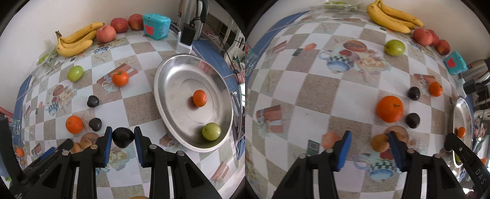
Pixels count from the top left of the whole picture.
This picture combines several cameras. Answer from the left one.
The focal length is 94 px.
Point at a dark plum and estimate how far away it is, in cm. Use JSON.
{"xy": [123, 139], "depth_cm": 11.1}
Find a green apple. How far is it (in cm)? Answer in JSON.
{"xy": [75, 73], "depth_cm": 21.9}
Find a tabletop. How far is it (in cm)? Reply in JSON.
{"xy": [137, 105], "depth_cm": 19.0}
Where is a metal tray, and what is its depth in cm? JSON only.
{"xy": [159, 85], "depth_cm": 16.7}
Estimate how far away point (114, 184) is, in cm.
14.1
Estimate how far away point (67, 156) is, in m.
0.06
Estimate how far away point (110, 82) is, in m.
0.22
